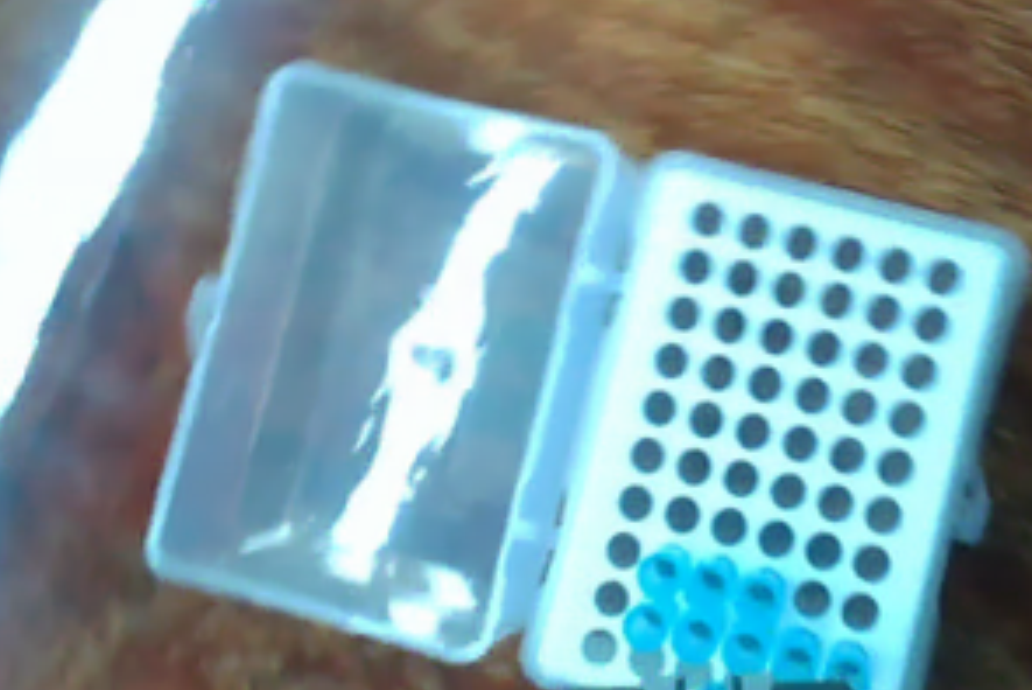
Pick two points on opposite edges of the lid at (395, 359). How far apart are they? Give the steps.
Physical size ≈ 13.5 cm
Edge pixels: (327, 621), (461, 106)
Size in pixels = √((461 - 327)² + (621 - 106)²) = 532 px
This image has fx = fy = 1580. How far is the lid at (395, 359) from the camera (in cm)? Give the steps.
Distance = focal length · physical size / size in pixels = 1580 · 13.5 / 532 = 40.1 cm
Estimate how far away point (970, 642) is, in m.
0.39
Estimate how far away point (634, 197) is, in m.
0.40
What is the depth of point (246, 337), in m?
0.40
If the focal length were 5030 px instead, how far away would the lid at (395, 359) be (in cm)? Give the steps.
Distance = focal length · physical size / size in pixels = 5030 · 13.5 / 532 = 127.6 cm
